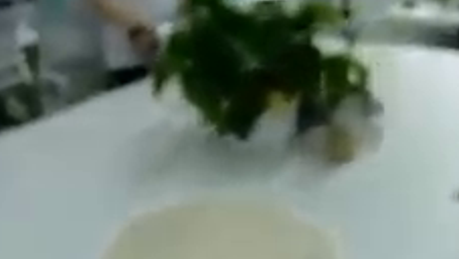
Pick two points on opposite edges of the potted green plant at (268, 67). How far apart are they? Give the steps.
Physical size ≈ 37.6 cm
Endpoints: (158, 55), (369, 78)
Apparent size = sqrt((369 - 158)^2 + (78 - 55)^2) = 212 px
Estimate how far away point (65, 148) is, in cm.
89.5
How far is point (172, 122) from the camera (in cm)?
100.4
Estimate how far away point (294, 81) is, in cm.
70.3
